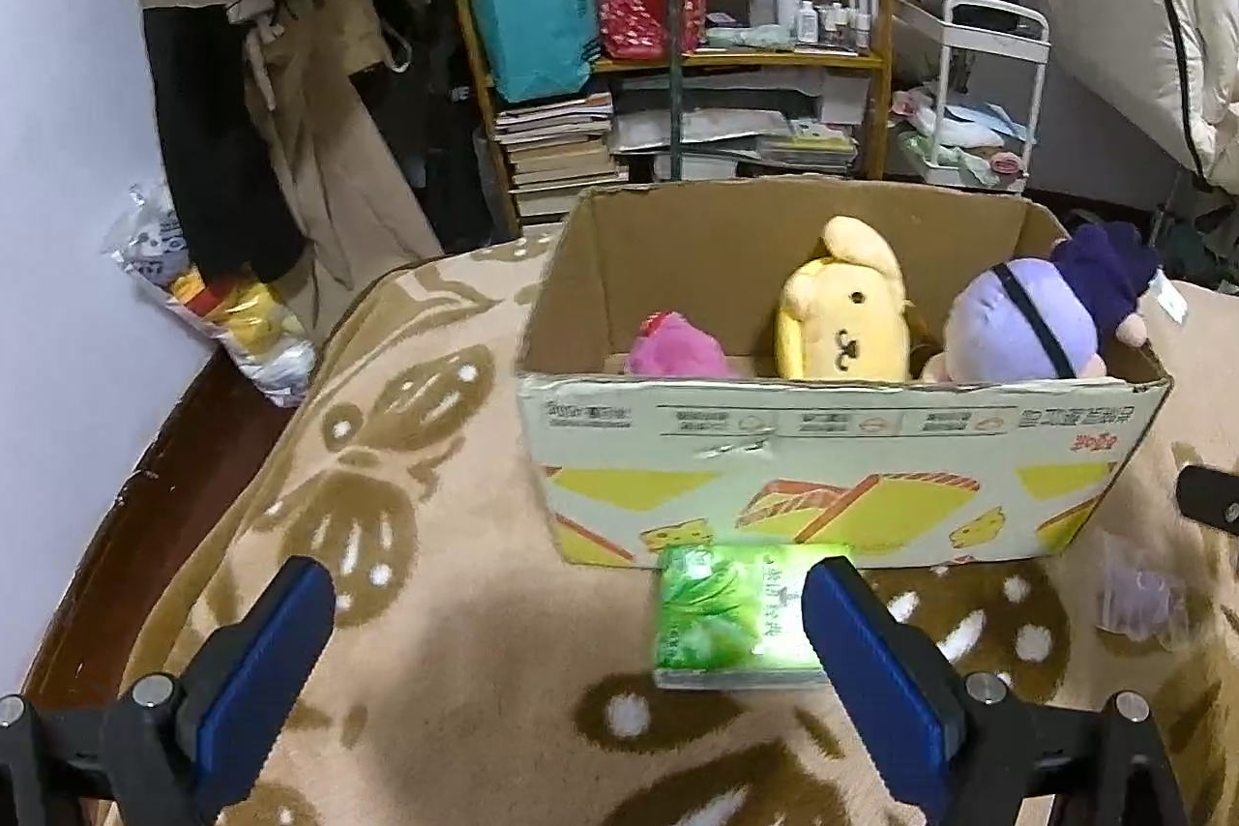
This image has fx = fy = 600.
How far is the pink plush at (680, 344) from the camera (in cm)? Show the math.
True span ≈ 4.2 cm
Opposite edges: (634, 344), (720, 345)
Span in pixels = sqrt((720 - 634)^2 + (345 - 344)^2) = 86 px
Depth = focal length * true span / span in pixels = 600 * 4.2 / 86 = 29.3 cm
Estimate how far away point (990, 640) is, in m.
0.194
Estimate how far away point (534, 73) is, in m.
0.829
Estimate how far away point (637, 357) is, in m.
0.275
